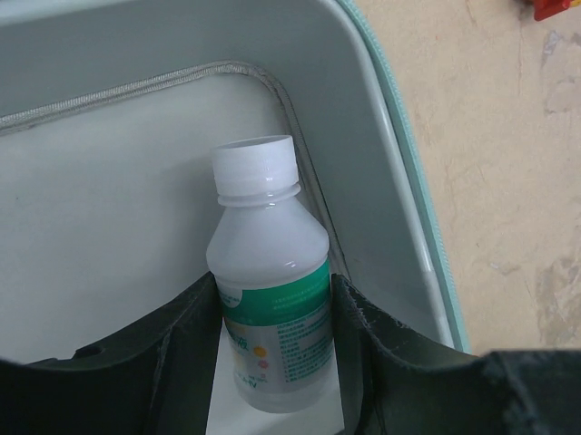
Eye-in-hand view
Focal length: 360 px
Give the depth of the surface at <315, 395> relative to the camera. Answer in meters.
0.125 m.

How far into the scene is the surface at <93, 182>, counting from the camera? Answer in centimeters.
15.2 cm.

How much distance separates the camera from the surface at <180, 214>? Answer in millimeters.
165 mm.

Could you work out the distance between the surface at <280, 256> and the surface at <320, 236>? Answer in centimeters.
1.8 cm.

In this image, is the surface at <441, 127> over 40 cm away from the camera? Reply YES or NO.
NO.

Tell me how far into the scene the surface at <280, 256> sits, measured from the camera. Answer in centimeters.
11.3 cm.

